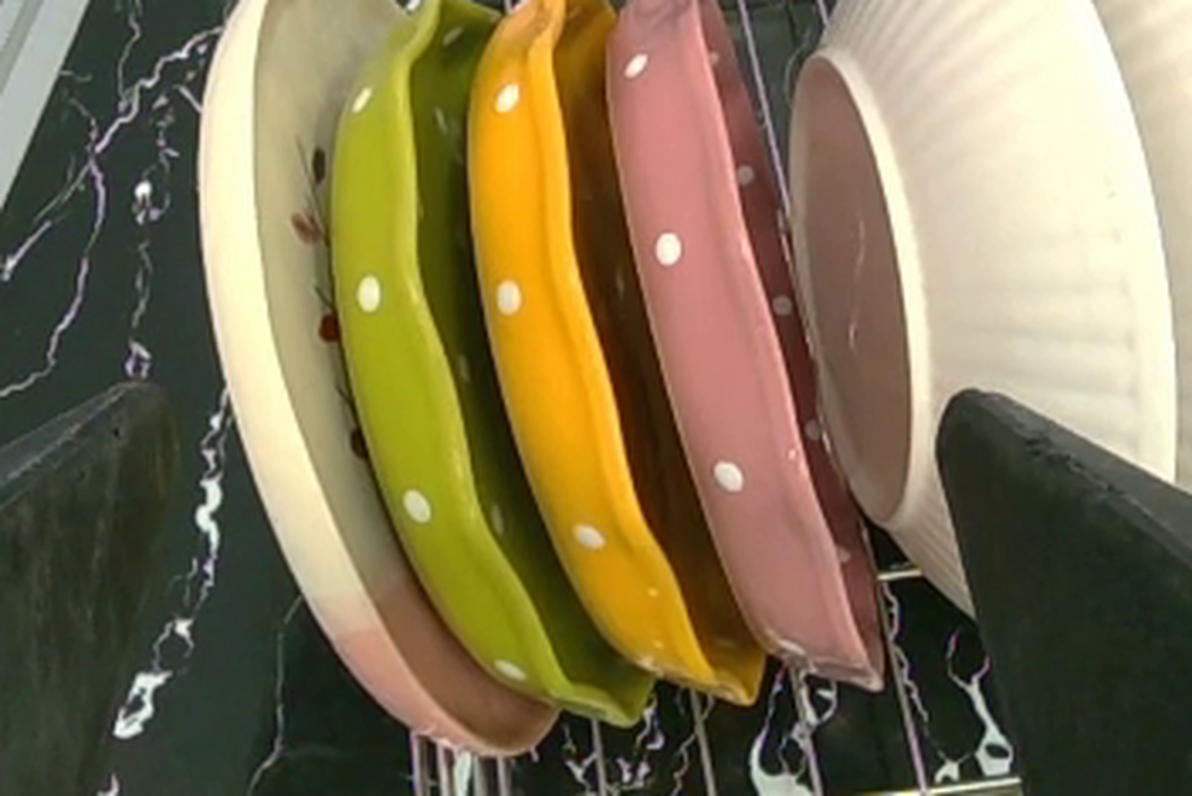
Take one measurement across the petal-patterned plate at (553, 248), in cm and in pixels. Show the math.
Real span ≈ 15.5 cm
Edge pixels: (512, 12), (668, 674)
Apparent span = sqrt((668 - 512)^2 + (674 - 12)^2) = 680 px
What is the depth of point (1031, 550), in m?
0.121
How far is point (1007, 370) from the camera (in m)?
0.270
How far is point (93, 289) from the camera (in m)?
0.488
